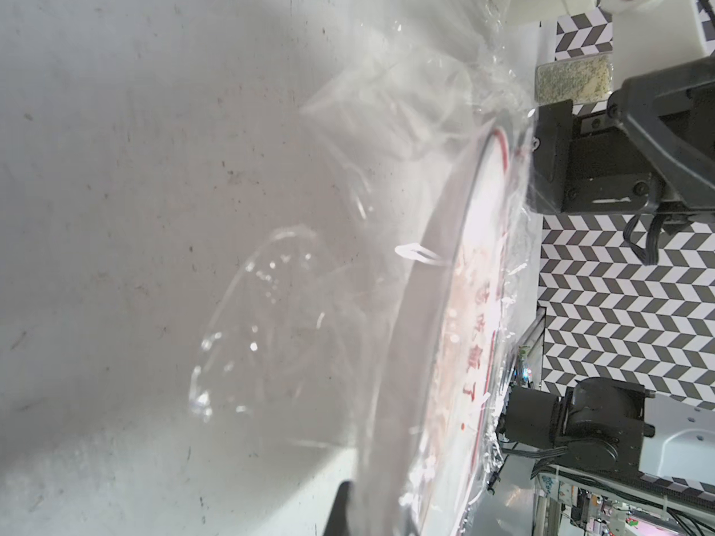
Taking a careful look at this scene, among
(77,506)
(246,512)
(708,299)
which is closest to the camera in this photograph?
(77,506)

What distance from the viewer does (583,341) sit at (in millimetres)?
753

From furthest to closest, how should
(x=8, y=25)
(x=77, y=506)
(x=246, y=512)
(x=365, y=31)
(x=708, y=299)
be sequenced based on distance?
(x=708, y=299) → (x=365, y=31) → (x=246, y=512) → (x=77, y=506) → (x=8, y=25)

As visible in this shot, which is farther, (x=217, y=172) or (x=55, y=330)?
(x=217, y=172)

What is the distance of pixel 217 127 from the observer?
13.3 cm

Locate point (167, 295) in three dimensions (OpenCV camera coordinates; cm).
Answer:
(-6.3, 0.9, 12.2)

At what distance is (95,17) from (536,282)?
0.710m

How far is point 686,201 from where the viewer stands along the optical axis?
188mm

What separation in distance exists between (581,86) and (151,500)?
56.2 centimetres

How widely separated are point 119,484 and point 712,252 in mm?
778

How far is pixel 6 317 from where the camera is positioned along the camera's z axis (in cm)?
8.7

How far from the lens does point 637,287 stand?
0.675 meters

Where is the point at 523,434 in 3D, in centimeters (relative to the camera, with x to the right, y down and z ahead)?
(18.3, 17.3, 44.7)

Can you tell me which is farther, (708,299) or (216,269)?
(708,299)

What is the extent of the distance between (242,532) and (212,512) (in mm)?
24

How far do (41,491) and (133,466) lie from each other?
25 millimetres

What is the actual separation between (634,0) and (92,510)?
29.9 cm

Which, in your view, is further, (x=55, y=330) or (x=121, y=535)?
(x=121, y=535)

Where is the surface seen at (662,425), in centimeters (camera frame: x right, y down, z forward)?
(27.8, 13.5, 37.7)

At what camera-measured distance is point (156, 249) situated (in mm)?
118

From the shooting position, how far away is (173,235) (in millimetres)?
122

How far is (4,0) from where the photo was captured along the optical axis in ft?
0.264

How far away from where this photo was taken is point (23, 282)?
0.293ft
